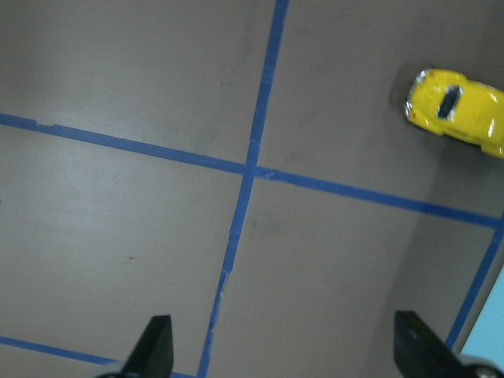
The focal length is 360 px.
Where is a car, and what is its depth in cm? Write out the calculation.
Pixel: (452, 105)
Edges: (451, 136), (472, 81)
Size in the image = √((472 - 451)² + (136 - 81)²) = 59 px
Physical size ≈ 4.4 cm
Distance from the camera = focal length × physical size / size in the image = 360 × 4.4 / 59 = 26.8 cm
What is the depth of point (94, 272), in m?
0.358
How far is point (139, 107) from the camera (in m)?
0.312
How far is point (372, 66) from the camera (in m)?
0.298
